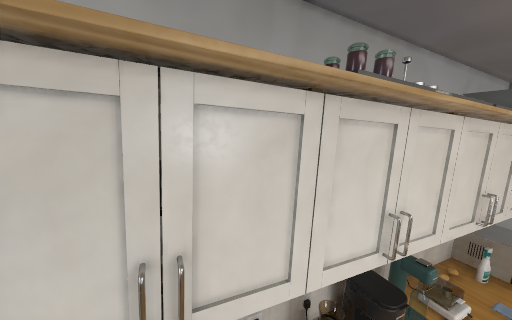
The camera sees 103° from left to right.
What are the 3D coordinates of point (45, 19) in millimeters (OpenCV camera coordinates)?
(-266, -178, 261)

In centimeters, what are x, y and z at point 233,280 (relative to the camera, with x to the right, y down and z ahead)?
(-5.8, 30.9, 52.9)

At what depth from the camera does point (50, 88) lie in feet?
1.045

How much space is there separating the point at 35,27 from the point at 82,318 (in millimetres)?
501

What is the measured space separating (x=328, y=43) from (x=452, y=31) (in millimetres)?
680

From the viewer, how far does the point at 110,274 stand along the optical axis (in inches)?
15.95

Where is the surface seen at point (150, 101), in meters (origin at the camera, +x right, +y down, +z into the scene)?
(-0.194, -0.107, 0.378)

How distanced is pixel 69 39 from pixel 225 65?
24.7 centimetres

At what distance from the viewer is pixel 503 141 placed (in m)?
1.154

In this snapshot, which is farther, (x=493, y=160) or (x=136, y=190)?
(x=493, y=160)

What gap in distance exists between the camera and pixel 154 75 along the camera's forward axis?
0.375m

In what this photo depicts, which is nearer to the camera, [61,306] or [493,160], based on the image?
[61,306]

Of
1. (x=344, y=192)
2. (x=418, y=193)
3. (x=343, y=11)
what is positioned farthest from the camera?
(x=343, y=11)

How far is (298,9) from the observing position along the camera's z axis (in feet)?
2.830

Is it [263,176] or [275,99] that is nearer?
[275,99]

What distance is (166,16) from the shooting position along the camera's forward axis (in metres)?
0.666

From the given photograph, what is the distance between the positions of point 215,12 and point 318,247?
2.819 ft

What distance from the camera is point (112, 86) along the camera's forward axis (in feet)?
1.152

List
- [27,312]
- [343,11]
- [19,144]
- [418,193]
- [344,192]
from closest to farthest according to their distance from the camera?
1. [19,144]
2. [27,312]
3. [344,192]
4. [418,193]
5. [343,11]

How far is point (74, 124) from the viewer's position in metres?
0.347

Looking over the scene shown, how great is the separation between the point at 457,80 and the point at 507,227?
1535 millimetres

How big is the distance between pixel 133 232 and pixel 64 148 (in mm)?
188

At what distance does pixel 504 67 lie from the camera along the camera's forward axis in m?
1.507
